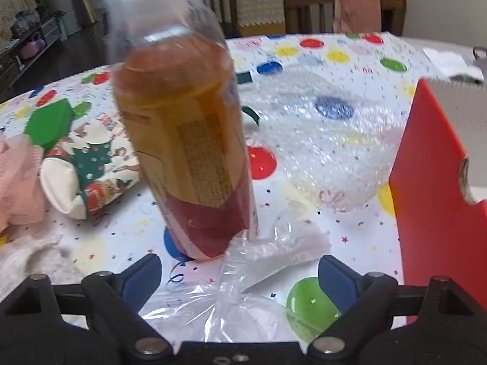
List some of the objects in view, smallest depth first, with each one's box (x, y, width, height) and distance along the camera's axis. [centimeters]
1. clear plastic bag: [140, 209, 190, 139]; 19.0 cm
2. clear bubble wrap: [240, 67, 166, 145]; 28.4 cm
3. christmas stocking: [40, 114, 100, 105]; 29.0 cm
4. green sponge: [23, 98, 50, 53]; 33.4 cm

